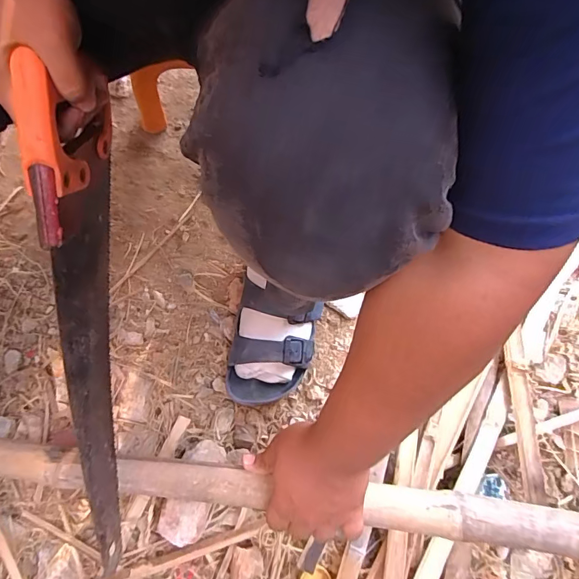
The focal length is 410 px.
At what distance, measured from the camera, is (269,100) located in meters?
0.187

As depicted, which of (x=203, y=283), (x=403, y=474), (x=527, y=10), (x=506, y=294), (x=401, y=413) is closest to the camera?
(x=527, y=10)

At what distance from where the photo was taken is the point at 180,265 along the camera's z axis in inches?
25.10

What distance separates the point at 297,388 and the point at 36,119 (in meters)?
0.469

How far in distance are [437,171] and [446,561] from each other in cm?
52.6

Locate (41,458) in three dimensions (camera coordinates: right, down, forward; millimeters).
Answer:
(-287, 194, 461)

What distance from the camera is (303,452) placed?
39.7 centimetres

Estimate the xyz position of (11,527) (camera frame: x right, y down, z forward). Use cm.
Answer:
(-35.7, 30.2, 51.2)

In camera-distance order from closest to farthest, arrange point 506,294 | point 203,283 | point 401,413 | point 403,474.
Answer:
point 506,294 → point 401,413 → point 403,474 → point 203,283

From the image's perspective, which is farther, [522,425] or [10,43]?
[522,425]

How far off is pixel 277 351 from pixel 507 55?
430 mm

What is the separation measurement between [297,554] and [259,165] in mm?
529

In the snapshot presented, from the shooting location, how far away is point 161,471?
18.15 inches

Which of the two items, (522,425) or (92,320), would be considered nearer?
(92,320)

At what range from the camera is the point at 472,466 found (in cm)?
56.9

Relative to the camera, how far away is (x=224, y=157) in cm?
20.0

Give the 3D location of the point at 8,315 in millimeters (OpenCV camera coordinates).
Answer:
(-422, 38, 578)

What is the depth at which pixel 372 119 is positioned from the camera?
0.181 meters

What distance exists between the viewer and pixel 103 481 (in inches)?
16.66

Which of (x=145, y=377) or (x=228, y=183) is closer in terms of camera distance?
(x=228, y=183)

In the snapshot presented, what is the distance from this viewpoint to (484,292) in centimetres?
25.2

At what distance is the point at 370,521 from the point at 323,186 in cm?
39.9

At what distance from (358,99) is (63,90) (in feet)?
0.754
